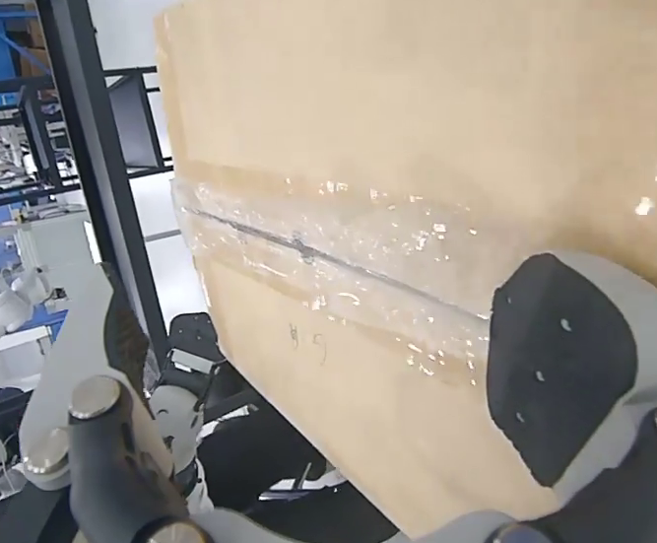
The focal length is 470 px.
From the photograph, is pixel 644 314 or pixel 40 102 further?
pixel 40 102

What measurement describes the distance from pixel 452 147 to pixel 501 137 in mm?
16

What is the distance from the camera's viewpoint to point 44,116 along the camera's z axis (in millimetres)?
1524

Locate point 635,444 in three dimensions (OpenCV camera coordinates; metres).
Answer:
(0.043, 0.025, 0.066)

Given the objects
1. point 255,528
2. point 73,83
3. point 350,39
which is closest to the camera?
point 255,528

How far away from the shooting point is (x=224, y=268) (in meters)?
0.31

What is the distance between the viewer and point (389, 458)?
0.21m

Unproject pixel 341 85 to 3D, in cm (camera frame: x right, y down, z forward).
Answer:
(0.3, -5.9, 15.0)

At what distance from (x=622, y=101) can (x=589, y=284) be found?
0.04 meters

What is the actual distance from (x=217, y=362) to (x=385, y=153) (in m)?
0.34

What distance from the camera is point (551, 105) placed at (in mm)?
94

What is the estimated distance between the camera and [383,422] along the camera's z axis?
201 millimetres

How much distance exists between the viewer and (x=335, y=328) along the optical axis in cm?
20.9

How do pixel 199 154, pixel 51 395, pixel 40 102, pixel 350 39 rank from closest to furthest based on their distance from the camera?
1. pixel 51 395
2. pixel 350 39
3. pixel 199 154
4. pixel 40 102

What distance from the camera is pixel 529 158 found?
10.3 cm

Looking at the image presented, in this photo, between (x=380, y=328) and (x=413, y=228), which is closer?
(x=413, y=228)

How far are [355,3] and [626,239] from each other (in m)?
0.10

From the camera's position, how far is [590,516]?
0.06 metres

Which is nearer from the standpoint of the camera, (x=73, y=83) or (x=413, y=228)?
(x=413, y=228)

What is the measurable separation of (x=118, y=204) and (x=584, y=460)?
0.69 meters

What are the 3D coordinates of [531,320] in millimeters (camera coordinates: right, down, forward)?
(39, 10, 91)

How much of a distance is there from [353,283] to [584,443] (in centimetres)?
11.2

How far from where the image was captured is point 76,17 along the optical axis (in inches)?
24.25
